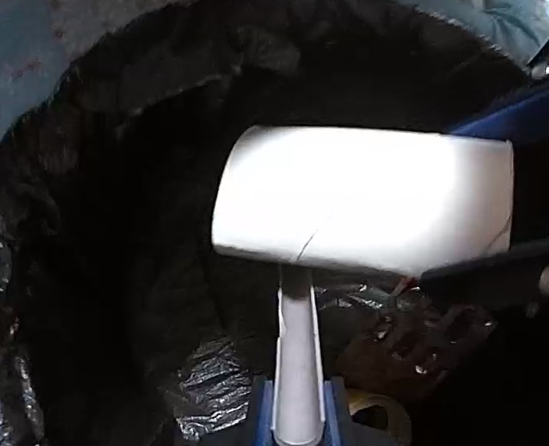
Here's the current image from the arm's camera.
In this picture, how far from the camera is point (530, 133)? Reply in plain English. Somewhere near 14.0 centimeters.
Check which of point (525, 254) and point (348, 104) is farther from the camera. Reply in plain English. Point (348, 104) is the farther one.
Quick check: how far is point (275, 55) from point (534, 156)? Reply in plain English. It comes to 11.4 centimeters.
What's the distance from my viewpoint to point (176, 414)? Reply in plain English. Depth: 24.3 centimeters.
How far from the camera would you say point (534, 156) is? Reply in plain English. Its depth is about 17.7 centimeters.
